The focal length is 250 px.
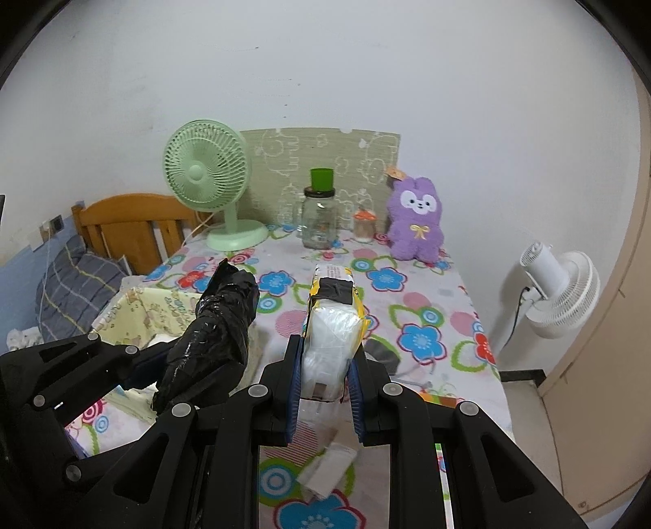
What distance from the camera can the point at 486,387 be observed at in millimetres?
273

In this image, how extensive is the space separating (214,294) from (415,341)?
0.310 m

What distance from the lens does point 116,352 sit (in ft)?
0.299

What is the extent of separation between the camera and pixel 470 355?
1.065ft

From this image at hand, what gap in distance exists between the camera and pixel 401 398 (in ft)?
0.239

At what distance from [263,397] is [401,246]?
0.525 metres

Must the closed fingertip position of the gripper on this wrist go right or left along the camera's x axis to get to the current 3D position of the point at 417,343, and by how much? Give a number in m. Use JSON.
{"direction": "right", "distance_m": 0.140}

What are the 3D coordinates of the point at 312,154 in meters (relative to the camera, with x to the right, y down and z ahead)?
(-0.028, -0.327, 0.605)

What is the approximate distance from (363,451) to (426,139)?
0.660 meters

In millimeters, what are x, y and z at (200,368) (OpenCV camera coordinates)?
(-58, 42, 103)

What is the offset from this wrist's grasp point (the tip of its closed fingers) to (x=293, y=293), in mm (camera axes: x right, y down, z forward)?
(-54, -10, 322)

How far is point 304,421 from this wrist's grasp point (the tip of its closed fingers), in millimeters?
176

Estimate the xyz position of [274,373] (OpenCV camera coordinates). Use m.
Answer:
(-0.019, 0.038, 0.093)

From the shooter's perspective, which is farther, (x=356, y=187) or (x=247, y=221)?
(x=247, y=221)

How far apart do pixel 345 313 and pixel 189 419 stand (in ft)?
0.222

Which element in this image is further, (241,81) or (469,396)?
(241,81)

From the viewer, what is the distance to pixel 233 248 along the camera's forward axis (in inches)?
23.18

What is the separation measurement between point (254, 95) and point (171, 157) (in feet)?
0.949

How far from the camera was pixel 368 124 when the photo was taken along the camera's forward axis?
0.538m

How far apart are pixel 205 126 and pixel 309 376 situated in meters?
0.506

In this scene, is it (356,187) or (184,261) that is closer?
(184,261)

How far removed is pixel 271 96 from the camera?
0.524 m

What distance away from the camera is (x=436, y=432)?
63mm

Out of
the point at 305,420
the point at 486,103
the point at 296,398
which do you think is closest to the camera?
the point at 296,398

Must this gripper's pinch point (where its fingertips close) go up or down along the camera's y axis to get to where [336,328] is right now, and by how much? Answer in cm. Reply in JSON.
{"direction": "up", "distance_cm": 1.8}

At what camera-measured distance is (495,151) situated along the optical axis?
1.625 feet

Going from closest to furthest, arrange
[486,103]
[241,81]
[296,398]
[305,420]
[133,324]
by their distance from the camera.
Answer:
[296,398]
[305,420]
[133,324]
[486,103]
[241,81]
